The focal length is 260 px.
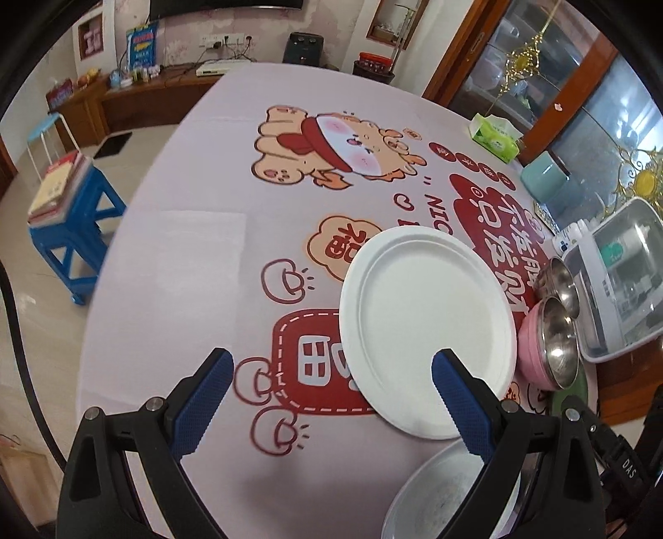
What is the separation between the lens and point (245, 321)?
0.672ft

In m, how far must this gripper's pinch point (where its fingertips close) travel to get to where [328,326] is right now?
0.09

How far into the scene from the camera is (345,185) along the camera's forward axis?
301mm

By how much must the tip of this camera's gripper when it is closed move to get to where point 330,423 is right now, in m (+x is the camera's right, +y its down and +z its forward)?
(0.001, 0.081, 0.055)

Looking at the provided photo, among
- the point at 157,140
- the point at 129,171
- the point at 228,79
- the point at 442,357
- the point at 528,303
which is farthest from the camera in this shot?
the point at 157,140

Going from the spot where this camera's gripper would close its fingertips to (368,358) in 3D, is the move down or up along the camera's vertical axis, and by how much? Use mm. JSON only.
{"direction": "down", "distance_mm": 29}

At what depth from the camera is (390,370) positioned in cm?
21.5

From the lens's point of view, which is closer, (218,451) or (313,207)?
(218,451)

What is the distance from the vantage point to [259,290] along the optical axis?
21.9 cm

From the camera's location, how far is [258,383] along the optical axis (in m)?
0.19

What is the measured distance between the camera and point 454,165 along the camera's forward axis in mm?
406

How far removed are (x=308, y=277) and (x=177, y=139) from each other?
286mm

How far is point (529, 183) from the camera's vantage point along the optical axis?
0.48 m

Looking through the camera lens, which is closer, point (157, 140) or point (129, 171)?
point (129, 171)

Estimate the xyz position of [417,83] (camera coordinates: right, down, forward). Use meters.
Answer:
(0.568, -1.289, 1.218)

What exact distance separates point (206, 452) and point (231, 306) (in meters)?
0.13

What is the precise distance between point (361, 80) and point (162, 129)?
5.137 feet

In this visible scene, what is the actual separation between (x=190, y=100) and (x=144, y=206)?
5.157 feet

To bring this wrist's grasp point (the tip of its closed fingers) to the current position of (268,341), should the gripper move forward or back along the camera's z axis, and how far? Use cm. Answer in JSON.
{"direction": "forward", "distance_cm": 7.3}

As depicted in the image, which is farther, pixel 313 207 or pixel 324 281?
pixel 313 207

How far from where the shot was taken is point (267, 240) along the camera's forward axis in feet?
0.79

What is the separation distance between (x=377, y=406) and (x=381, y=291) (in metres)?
0.11

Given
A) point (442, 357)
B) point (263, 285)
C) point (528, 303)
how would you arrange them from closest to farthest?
point (442, 357) → point (263, 285) → point (528, 303)

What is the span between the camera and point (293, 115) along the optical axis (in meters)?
0.35

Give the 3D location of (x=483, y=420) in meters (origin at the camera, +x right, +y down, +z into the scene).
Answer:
(0.051, 0.046, 0.064)

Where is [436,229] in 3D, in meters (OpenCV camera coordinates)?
(0.129, -0.063, 0.285)

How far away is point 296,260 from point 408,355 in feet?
0.46
